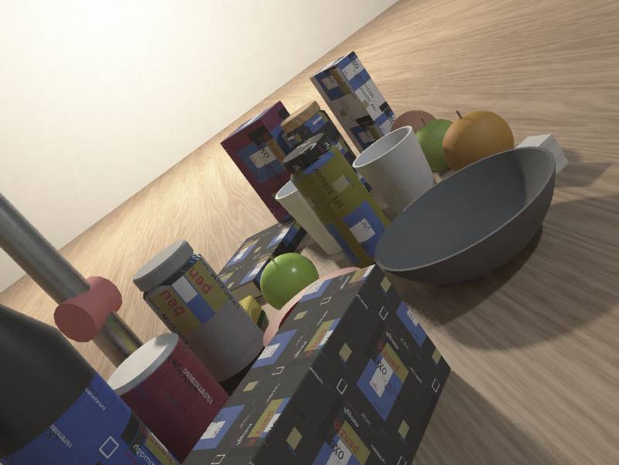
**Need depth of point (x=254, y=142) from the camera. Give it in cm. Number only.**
96.1

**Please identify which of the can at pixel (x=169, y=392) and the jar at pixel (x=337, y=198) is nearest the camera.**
can

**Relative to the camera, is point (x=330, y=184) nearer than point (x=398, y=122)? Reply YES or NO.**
YES

